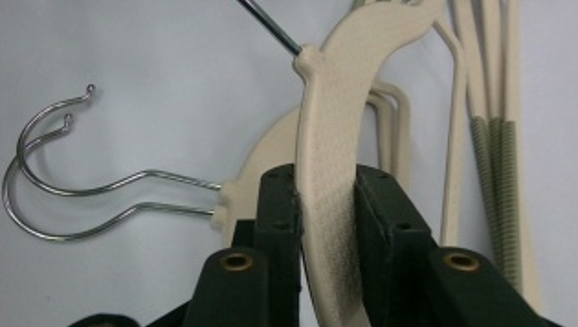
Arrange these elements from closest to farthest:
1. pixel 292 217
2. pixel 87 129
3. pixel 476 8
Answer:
pixel 292 217
pixel 87 129
pixel 476 8

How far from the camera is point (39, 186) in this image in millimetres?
142

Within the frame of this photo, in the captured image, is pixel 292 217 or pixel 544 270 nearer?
pixel 292 217

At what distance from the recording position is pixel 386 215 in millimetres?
77

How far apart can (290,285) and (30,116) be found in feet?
0.469

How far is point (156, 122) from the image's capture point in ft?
0.557

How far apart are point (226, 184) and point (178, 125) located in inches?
1.41

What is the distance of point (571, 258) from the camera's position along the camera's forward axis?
0.581 ft

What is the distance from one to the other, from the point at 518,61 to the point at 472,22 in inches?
1.41

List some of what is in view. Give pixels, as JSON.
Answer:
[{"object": "top beige hanger", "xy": [338, 138]}]

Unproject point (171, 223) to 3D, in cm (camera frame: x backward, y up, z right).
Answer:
(-14.9, -2.3, -4.4)

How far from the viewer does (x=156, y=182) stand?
0.156 metres

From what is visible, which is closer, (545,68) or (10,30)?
(10,30)

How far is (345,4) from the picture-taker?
9.20 inches

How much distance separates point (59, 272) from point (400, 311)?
11.6cm

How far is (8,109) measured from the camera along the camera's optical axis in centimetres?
15.9

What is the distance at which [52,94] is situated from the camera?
16.7 cm

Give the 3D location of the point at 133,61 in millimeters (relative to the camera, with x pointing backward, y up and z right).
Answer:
(-183, 46, -71)
